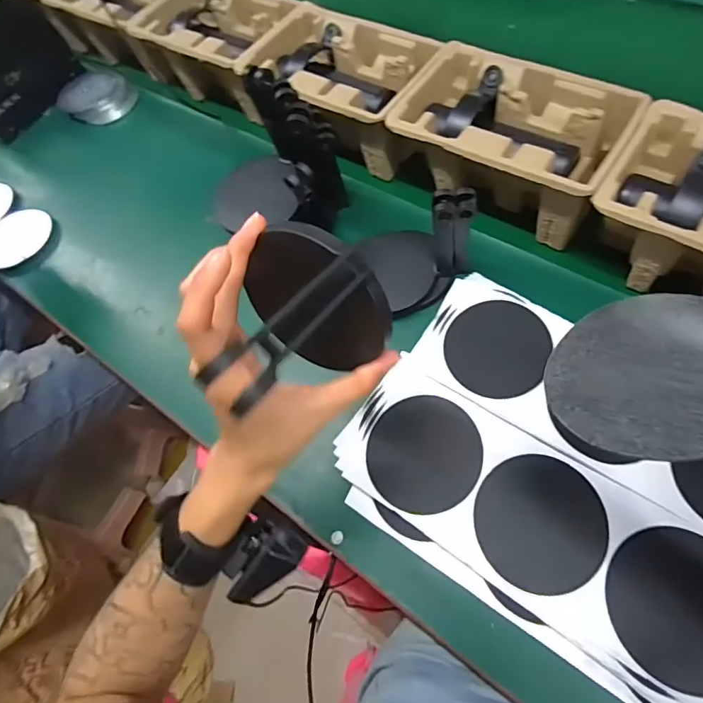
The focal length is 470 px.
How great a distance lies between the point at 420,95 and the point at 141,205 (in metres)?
0.409

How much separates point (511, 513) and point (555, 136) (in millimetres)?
376

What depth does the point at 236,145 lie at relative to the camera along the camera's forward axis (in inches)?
26.34

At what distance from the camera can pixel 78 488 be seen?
4.440 feet

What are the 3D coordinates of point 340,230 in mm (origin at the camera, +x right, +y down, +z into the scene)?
(-11, -154, 588)

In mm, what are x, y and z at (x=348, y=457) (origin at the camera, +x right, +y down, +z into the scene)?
(0, 89, 416)

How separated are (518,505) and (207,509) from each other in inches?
8.81

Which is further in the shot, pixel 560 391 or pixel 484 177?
pixel 484 177

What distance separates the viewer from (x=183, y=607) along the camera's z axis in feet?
1.142

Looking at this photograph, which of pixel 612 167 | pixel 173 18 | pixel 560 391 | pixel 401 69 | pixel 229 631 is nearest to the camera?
pixel 560 391

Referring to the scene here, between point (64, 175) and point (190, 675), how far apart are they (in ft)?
3.190

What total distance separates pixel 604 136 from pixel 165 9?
0.626 m

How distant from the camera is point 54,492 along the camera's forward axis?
132.8cm

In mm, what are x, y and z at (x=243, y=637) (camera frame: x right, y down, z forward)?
(-214, 582, 1051)

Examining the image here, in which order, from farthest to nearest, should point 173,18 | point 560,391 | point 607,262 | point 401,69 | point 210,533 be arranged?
point 173,18 > point 401,69 > point 607,262 > point 210,533 > point 560,391

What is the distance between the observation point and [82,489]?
4.442 ft

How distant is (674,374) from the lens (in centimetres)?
17.7

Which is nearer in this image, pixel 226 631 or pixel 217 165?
pixel 217 165

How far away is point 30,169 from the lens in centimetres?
73.6

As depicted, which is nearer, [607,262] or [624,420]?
[624,420]

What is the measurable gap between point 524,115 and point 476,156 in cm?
9.5

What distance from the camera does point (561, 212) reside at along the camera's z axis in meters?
0.439

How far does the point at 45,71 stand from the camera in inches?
29.86
